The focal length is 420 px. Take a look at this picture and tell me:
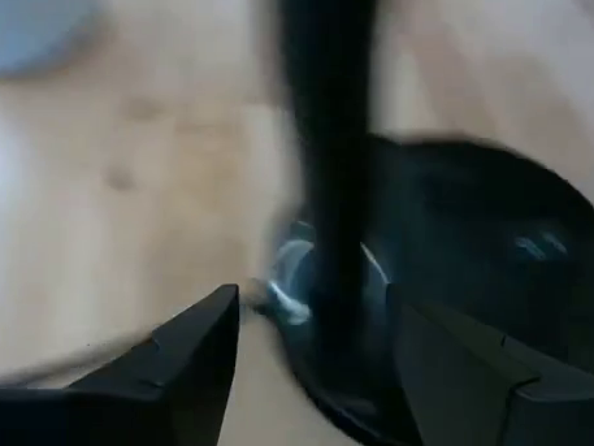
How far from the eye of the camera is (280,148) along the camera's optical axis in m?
0.230

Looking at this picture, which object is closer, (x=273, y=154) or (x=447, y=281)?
(x=447, y=281)

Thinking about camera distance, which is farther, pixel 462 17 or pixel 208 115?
pixel 462 17

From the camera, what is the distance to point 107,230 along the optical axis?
0.210 meters

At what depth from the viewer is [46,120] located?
0.838ft

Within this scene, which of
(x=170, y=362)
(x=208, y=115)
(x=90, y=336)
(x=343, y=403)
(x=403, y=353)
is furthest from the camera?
(x=208, y=115)

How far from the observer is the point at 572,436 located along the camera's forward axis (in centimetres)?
4.9

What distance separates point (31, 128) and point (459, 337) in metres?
0.274

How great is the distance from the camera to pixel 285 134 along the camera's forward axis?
235 mm

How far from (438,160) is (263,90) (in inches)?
4.46

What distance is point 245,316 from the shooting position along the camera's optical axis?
18.1 centimetres

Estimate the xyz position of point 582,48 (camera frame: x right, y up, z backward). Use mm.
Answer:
(169, 103, -256)

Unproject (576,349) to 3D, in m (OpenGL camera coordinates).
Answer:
(0.103, -0.047, -0.157)

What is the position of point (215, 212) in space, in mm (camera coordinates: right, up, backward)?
(-41, 5, -211)

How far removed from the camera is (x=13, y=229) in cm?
21.4

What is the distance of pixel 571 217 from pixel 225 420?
169 mm

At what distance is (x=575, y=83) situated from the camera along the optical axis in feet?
0.790

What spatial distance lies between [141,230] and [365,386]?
12.9cm

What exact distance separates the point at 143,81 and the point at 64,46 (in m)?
0.065

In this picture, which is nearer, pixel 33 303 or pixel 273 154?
pixel 33 303

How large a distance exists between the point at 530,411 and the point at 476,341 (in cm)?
1.8

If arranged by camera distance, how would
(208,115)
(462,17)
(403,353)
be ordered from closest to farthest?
(403,353)
(208,115)
(462,17)

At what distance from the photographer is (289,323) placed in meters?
0.175
